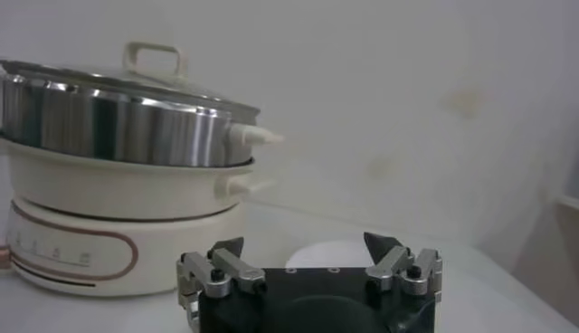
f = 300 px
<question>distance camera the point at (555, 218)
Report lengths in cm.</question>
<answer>68.2 cm from the camera.</answer>
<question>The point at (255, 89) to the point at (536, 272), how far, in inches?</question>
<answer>It's about 31.6 in.</answer>
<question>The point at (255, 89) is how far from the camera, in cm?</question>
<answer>Its depth is about 71.5 cm.</answer>
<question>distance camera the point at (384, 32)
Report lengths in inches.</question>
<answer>That's 26.1 in.</answer>
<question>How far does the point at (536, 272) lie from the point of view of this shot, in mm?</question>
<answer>About 703 mm.</answer>
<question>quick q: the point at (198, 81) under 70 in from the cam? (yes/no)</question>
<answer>Yes.</answer>
